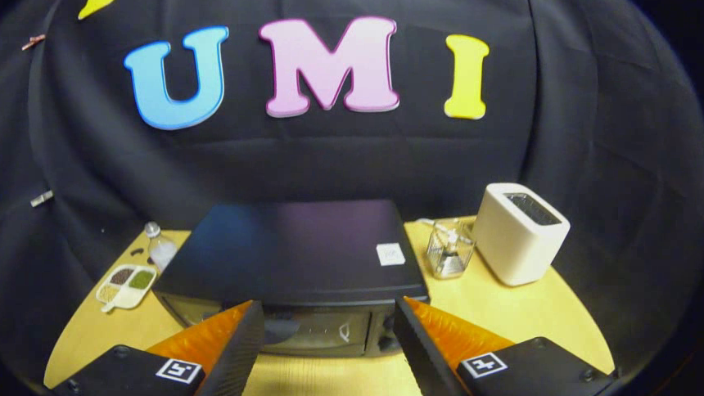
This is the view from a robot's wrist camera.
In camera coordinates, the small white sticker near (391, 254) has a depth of 30cm.
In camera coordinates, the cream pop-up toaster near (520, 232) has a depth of 42cm.
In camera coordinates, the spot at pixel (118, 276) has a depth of 42cm.
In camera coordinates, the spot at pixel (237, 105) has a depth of 61cm.
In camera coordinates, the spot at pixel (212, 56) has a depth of 52cm.
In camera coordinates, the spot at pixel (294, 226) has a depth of 35cm.
